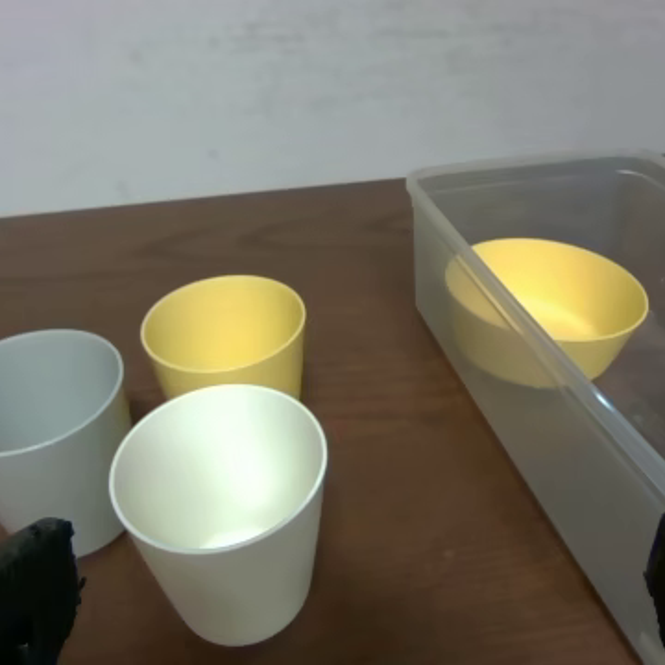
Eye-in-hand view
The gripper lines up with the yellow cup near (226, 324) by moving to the left.
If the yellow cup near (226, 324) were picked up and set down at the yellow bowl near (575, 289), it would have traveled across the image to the right.
